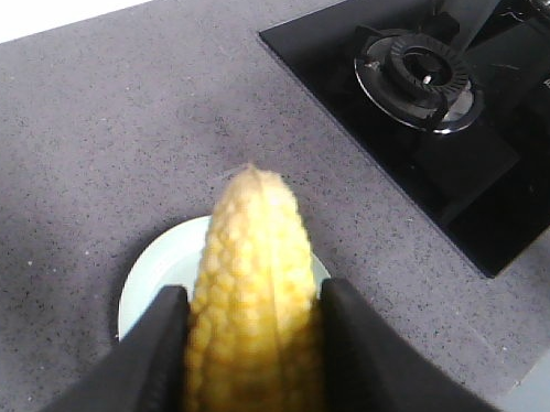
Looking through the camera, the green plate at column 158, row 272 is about 454mm away.
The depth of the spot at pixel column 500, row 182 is 646mm.
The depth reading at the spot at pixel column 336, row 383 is 79mm.
